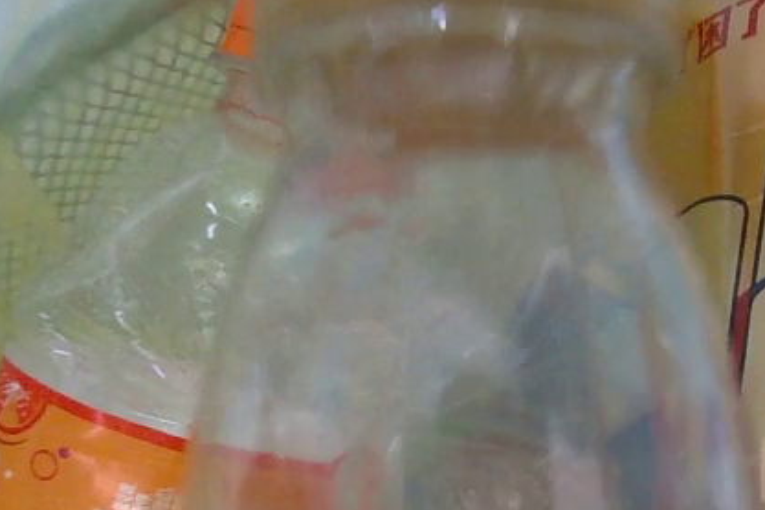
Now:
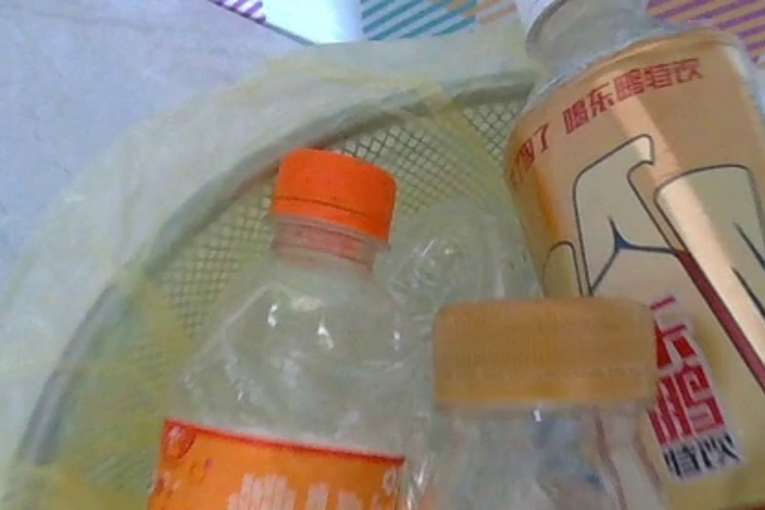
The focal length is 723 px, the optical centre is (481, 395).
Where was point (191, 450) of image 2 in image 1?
[38, 426]
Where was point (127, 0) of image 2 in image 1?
out of view
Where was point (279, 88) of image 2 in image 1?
out of view
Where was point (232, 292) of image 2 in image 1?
[139, 173]
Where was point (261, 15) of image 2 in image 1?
out of view
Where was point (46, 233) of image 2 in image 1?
out of view
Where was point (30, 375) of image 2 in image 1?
out of view
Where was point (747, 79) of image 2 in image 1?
out of view
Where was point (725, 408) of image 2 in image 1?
out of view
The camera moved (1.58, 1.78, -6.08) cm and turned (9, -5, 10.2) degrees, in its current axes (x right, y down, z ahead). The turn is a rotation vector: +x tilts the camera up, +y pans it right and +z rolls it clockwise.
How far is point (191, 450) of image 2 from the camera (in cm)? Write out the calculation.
Match in image 1: (38, 426)
Lens distortion: small
Without the rotation = (38, 426) rotated by (-9, 5, -10.2) degrees = (132, 608)
Shift in y = 608 - 450 = 158 px
Pixels from centre = 608 - 395 = 213 px
Depth = (focal length × move down - pixels from centre × move ahead) / shift = (723 × 1.78 - 213 × (-6.08)) / 158 = (1286.94 - (-1295.04)) / 158 = 2581.98 / 158 = 16.3 cm
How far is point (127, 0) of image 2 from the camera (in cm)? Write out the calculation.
Match in image 1: out of view, so can't triangulate
Depth ≈ 55.7 cm
